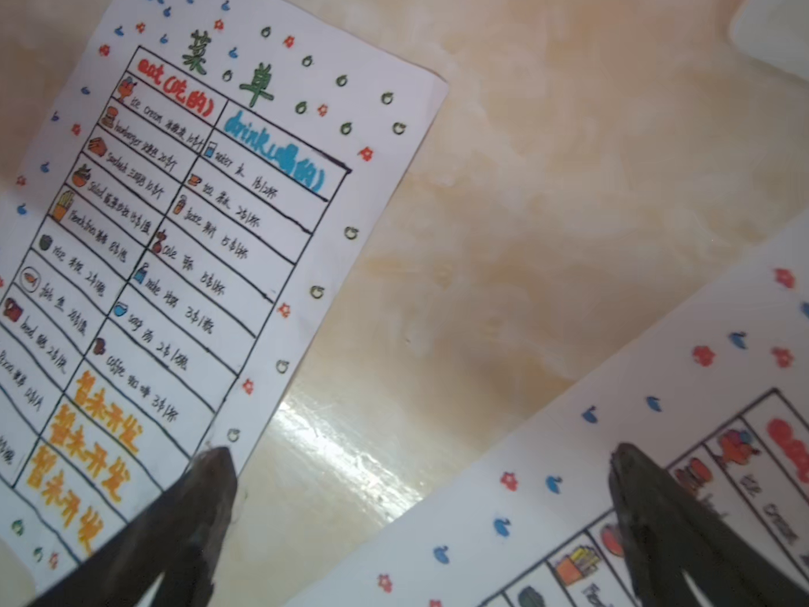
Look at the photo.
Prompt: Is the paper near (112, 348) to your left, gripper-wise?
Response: yes

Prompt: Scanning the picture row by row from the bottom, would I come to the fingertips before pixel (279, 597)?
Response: no

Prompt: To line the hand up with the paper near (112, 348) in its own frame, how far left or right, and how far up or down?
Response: left by 6.2 in, down by 1.7 in

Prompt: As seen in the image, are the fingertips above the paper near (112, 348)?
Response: no

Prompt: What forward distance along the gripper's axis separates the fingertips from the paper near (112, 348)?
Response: 3.7 in

